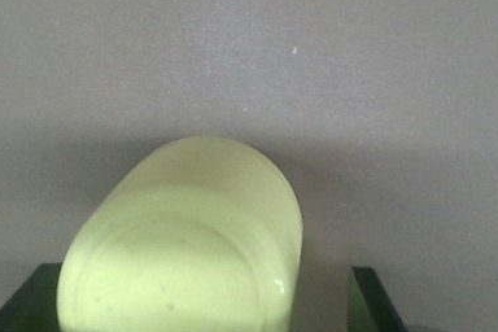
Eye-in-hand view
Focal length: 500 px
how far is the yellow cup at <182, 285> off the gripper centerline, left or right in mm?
left by 4
